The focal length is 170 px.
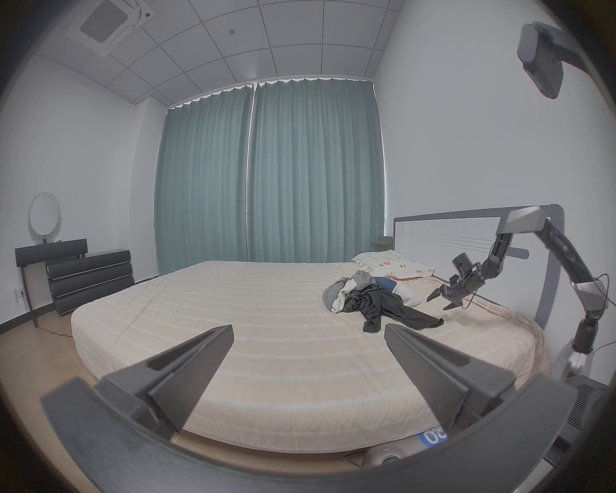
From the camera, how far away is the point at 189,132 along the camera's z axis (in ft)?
6.103

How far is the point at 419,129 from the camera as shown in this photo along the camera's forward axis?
102.7cm

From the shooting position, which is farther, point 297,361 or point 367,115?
point 367,115

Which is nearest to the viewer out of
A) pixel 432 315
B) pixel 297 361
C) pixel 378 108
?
pixel 297 361

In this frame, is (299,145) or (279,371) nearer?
(279,371)

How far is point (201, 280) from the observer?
3.313ft

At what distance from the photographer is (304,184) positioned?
1908 millimetres

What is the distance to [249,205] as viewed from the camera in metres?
1.953

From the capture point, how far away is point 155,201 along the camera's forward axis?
6.513ft

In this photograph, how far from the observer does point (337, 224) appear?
6.420 feet

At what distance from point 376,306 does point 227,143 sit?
2.439 meters

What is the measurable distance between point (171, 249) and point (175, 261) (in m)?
0.194

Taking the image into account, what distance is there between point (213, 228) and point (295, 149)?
57.06 inches

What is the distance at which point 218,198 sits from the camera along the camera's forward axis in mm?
1963

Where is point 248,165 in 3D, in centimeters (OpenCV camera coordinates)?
(-73.3, -101.1, 189.7)

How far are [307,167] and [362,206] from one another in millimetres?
811

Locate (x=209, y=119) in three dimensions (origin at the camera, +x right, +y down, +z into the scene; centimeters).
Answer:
(-140.9, -183.4, 183.0)

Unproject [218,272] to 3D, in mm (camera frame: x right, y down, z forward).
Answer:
(-717, 211, 1248)

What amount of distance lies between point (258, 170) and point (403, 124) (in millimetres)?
1681

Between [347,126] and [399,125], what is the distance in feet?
2.344

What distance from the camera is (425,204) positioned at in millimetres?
1085

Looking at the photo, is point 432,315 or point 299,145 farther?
point 299,145

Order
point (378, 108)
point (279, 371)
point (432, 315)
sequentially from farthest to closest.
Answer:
point (378, 108)
point (432, 315)
point (279, 371)
